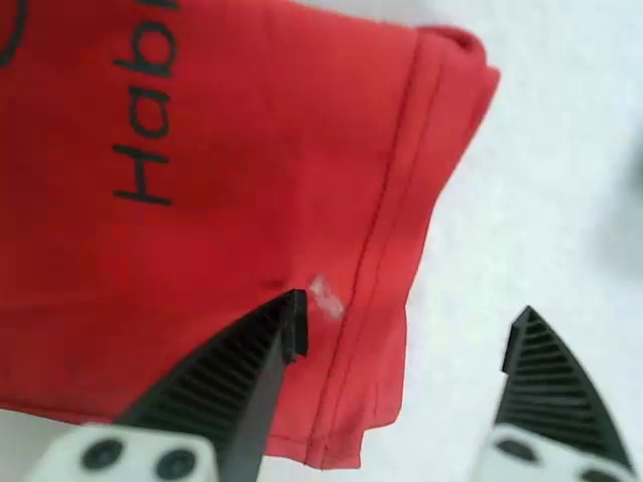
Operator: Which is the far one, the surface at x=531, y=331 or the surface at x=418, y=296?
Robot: The surface at x=418, y=296.
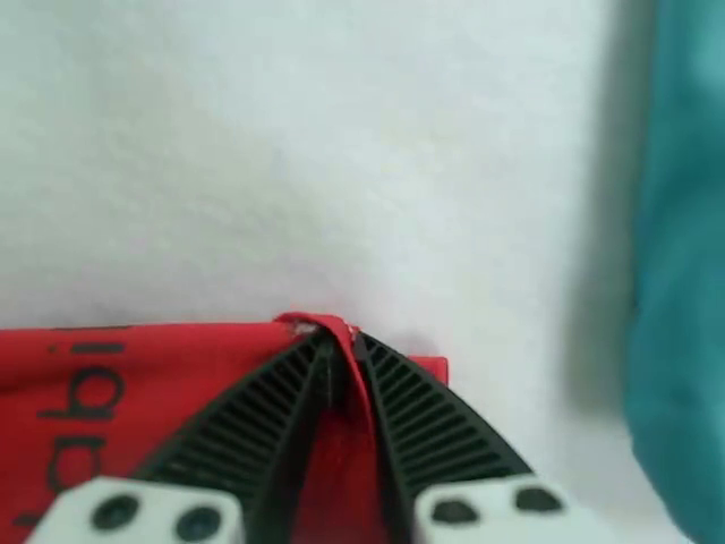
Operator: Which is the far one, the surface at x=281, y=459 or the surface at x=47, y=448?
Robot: The surface at x=47, y=448.
